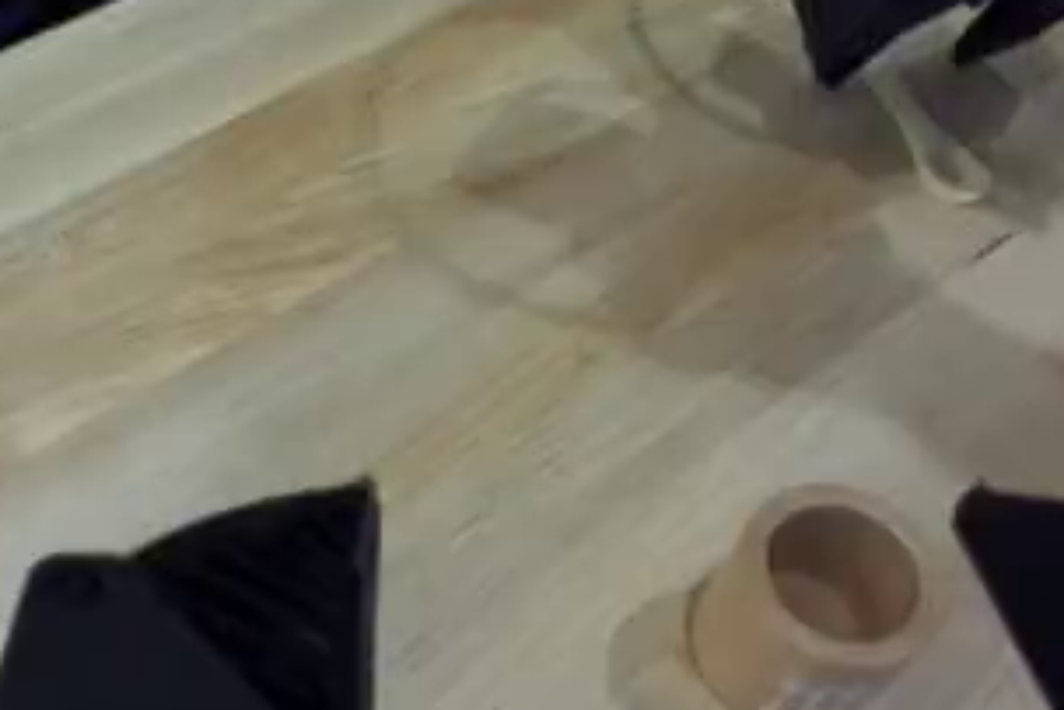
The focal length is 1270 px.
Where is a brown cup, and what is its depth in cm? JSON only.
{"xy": [764, 634], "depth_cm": 35.8}
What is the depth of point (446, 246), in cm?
49.1
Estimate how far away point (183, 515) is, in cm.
42.5
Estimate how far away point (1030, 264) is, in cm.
50.2
